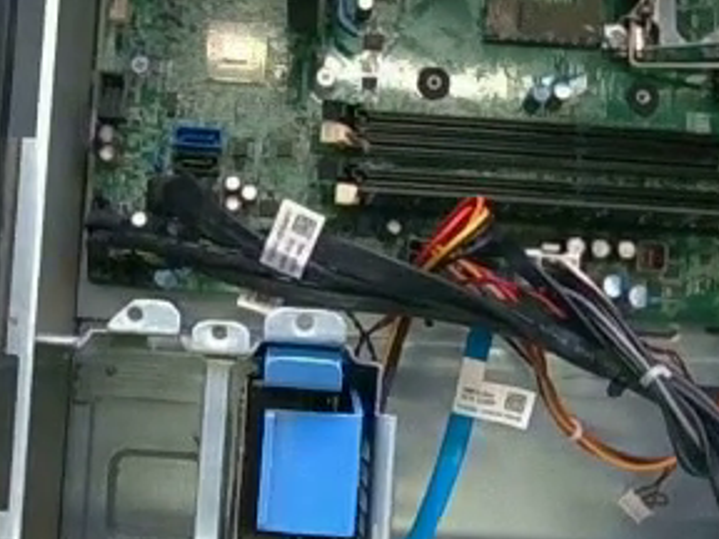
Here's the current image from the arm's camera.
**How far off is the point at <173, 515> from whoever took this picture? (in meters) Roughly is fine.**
Maybe 0.36 m.

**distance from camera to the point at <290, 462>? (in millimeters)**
Maybe 209 mm.

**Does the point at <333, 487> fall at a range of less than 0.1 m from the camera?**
No.

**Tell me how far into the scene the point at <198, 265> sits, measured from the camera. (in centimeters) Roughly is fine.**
It's about 30 cm away.

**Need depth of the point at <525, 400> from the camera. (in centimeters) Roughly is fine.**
Its depth is about 31 cm.

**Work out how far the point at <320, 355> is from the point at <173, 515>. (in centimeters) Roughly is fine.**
It comes to 17 cm.

